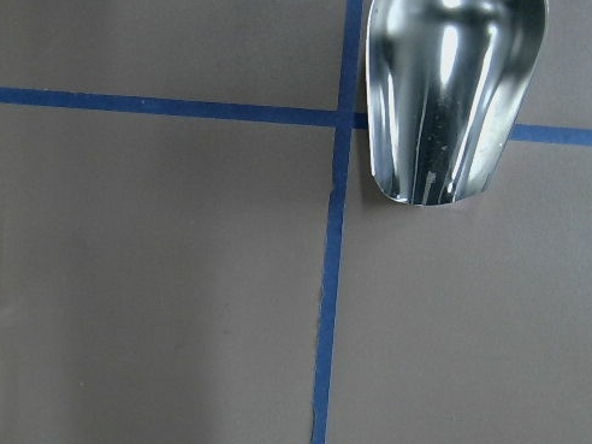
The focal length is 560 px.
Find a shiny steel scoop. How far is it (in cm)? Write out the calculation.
Position in the image: (455, 74)
Edges: (365, 82), (530, 82)
Apparent size = 530 − 365 = 165 px
Real size ≈ 9.2 cm
Depth = focal length × real size / apparent size = 560 × 9.2 / 165 = 31.2 cm
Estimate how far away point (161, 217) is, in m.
0.346
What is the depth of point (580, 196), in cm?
33.9
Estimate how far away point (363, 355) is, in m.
0.345
